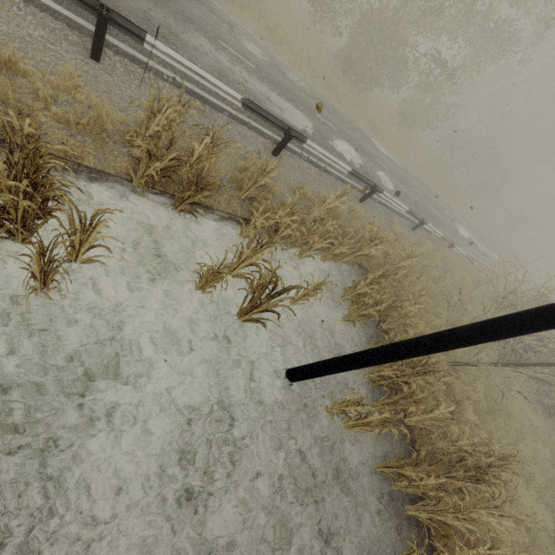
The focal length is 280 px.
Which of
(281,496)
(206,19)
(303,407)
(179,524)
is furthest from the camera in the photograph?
(206,19)

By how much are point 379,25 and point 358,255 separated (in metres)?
19.6

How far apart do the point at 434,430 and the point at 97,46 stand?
38.2ft

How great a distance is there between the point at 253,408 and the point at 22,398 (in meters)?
3.31

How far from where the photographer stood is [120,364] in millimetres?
4141

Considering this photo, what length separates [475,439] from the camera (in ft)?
23.0

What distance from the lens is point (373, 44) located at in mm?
19609

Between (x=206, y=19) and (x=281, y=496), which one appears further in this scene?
(x=206, y=19)

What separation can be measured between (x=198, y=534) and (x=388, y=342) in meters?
5.56

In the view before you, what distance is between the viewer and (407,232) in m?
14.7

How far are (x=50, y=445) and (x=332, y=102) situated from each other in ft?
61.8

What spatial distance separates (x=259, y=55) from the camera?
11891mm

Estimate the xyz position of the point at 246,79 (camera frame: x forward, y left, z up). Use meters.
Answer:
(9.88, 1.10, 7.06)

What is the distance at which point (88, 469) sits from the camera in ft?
11.2

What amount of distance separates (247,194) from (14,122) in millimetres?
4194

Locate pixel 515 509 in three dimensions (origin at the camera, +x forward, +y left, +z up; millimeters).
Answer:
(8266, -7090, -6910)

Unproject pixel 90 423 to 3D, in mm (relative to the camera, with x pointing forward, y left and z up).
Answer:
(3635, 2448, -1914)

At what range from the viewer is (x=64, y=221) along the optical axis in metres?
4.59

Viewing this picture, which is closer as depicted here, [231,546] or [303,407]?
[231,546]

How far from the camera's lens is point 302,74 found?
1568cm

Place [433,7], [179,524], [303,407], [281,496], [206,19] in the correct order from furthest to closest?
1. [433,7]
2. [206,19]
3. [303,407]
4. [281,496]
5. [179,524]

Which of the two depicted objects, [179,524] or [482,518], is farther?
[482,518]
